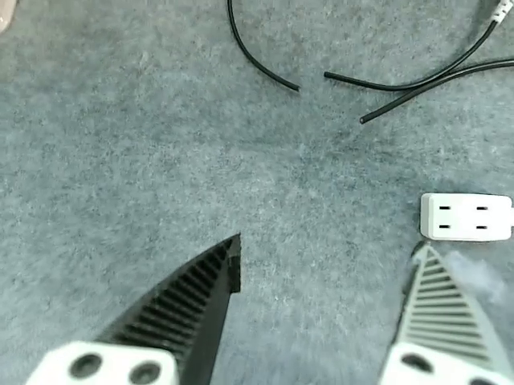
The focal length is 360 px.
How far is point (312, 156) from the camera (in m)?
0.268
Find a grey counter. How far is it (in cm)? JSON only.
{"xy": [121, 160], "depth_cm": 30.0}
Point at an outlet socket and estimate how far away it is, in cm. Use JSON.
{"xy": [465, 216], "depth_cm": 22.6}
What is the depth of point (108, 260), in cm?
29.7
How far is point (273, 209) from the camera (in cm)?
27.1
